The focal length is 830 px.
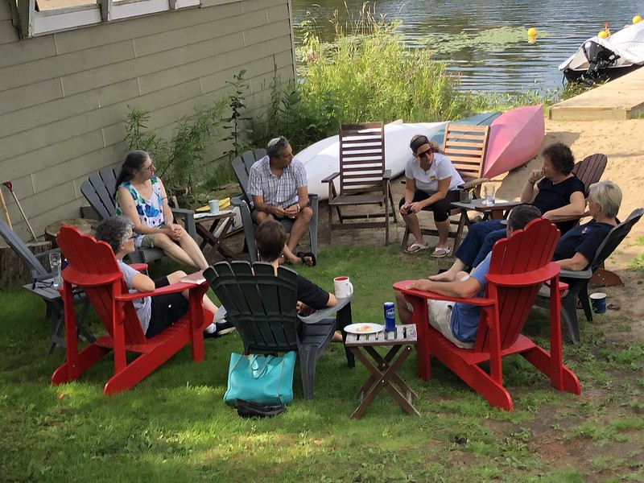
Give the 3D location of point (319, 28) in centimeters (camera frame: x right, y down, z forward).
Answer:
(-6, -646, 2517)

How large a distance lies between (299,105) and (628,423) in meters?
7.75

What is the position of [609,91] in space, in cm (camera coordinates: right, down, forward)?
(445, -232, 1284)

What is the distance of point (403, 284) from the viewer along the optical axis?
4938 mm

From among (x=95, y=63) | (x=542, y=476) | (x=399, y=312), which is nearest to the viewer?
(x=542, y=476)

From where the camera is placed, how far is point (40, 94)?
295 inches

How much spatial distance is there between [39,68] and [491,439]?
542 cm

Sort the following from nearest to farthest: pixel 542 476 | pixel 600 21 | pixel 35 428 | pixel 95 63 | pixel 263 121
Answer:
pixel 542 476 < pixel 35 428 < pixel 95 63 < pixel 263 121 < pixel 600 21

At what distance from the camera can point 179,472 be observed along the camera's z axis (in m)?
3.74

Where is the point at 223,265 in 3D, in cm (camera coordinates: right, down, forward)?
(-53, 13, 448)

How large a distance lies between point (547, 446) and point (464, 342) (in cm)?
88

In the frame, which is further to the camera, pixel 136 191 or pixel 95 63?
pixel 95 63

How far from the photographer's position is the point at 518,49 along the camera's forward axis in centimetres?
2333

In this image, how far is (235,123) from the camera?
10.0 meters

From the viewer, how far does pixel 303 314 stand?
198 inches

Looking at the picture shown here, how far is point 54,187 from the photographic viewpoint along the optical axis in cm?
765

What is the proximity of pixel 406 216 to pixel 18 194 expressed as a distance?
349cm

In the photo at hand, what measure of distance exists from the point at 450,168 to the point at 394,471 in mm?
4487

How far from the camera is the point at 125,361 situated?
495cm

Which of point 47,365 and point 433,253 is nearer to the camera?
point 47,365

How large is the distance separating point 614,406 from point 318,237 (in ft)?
14.8

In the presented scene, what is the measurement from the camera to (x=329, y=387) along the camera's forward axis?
15.9 feet

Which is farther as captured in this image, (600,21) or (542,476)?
(600,21)
